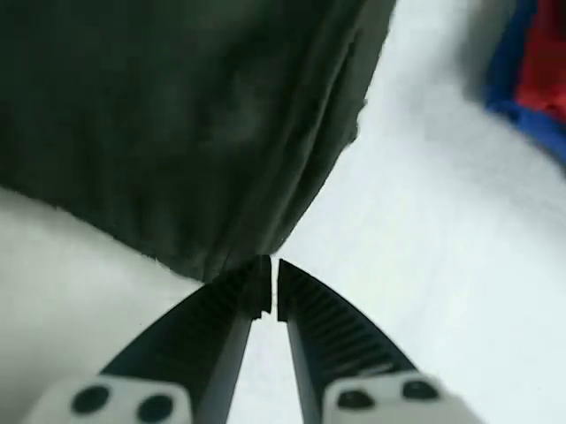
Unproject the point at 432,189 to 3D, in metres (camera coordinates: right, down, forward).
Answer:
(0.077, -0.008, 0.202)

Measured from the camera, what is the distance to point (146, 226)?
19.0 cm

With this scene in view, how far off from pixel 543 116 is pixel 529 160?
3.8 cm

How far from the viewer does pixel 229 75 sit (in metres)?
0.19

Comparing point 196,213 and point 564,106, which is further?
point 196,213

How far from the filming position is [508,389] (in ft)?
0.68

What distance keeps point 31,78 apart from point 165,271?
0.356 feet

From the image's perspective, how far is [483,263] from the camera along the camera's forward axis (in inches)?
8.08

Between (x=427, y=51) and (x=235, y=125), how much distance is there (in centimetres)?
10.3

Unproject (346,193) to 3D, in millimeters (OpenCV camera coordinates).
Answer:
(34, -6, 199)

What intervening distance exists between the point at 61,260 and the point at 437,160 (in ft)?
0.62

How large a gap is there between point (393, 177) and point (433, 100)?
43 mm

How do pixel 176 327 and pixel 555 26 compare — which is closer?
pixel 176 327

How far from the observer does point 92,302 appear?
0.19 metres

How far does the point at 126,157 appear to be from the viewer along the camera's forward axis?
188 millimetres

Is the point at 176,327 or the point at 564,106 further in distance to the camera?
the point at 564,106

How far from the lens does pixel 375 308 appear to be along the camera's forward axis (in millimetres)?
201

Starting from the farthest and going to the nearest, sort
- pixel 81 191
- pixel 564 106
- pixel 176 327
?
pixel 81 191 → pixel 564 106 → pixel 176 327

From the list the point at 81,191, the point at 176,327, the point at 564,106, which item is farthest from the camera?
the point at 81,191

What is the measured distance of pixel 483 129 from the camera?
204mm

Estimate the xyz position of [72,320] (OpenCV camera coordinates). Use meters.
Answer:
(-0.097, 0.054, 0.190)

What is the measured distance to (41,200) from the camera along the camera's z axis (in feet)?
0.61

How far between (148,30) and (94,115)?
0.05 m
